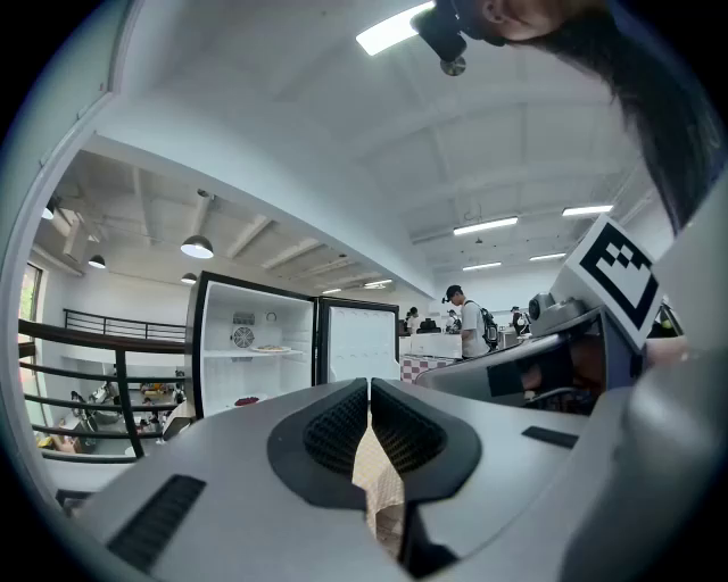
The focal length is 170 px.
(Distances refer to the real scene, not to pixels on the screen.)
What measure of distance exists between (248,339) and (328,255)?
4.447m

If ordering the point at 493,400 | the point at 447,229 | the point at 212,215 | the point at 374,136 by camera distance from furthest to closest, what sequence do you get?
the point at 447,229 > the point at 212,215 > the point at 374,136 > the point at 493,400

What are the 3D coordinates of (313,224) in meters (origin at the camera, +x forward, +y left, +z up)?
(1.758, 0.569, 0.735)

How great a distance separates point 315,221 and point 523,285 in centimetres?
660.2

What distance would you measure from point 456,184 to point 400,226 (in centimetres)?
157.1

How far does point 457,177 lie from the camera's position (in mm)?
2507

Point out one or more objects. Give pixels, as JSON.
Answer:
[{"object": "small black fridge", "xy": [256, 347]}]

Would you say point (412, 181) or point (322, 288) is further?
point (322, 288)

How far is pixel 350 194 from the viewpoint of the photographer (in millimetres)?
2412

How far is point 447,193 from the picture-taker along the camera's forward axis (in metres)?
2.912

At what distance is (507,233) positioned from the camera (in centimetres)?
372.1

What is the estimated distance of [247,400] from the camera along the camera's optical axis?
49.5 centimetres

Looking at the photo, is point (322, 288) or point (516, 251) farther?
point (322, 288)

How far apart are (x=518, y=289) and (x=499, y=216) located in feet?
10.006

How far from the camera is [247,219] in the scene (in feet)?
10.851

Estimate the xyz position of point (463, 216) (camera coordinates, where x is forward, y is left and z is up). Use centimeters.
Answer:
(343.7, -224.2, 172.7)

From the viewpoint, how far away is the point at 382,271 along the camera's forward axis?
3312 mm

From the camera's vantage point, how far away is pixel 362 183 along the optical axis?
105.42 inches
